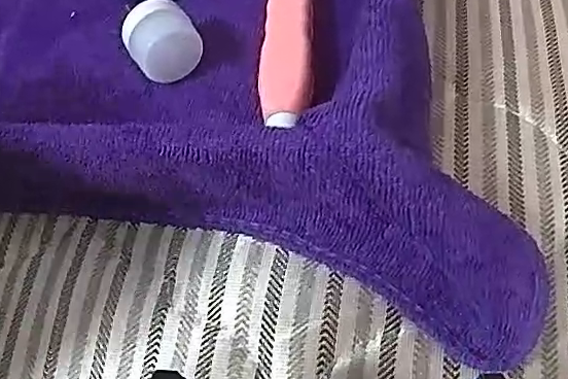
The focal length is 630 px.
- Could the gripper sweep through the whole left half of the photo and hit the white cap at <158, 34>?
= yes
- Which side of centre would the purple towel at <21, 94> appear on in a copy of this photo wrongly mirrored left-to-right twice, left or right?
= left
